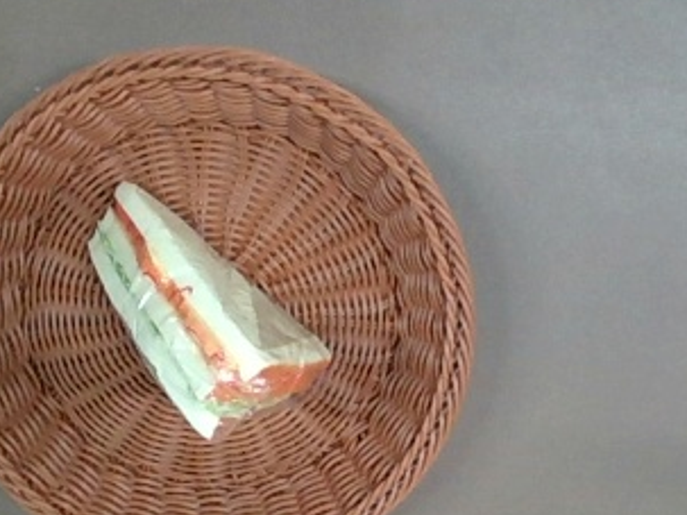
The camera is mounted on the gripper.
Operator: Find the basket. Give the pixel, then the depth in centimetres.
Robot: [23, 443], 49.2 centimeters
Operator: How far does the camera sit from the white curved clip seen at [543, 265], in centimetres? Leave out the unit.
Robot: not in this picture
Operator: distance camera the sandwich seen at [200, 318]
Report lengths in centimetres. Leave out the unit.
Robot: 41.7
